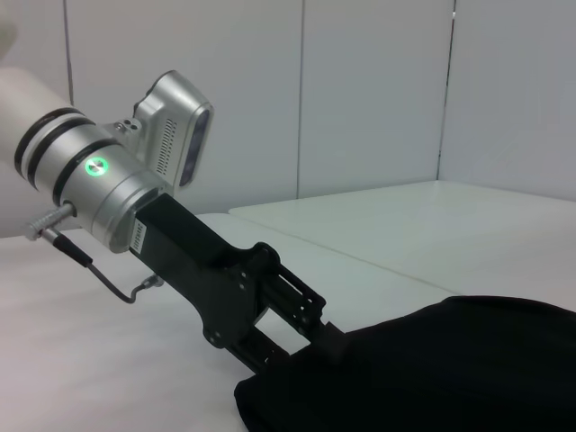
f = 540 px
1. Need the farther of the spot at (37,69) and the spot at (369,360) from the camera. Reply in plain English.
The spot at (37,69) is the farther one.
2. checking depth order, the spot at (326,184) or the spot at (77,357) nearer the camera? Reply in plain English.
It's the spot at (77,357).
3. Can you see whether the spot at (364,115) or the spot at (526,301) is farther from the camera? Reply in plain English.
The more distant is the spot at (364,115).
4. For this image, is the spot at (318,228) less than 200 cm away from the camera?
yep
5. Let me check the distance from the spot at (318,228) to the spot at (37,69). Measure in cm. Reply in plain English.
Close to 44.8 cm.
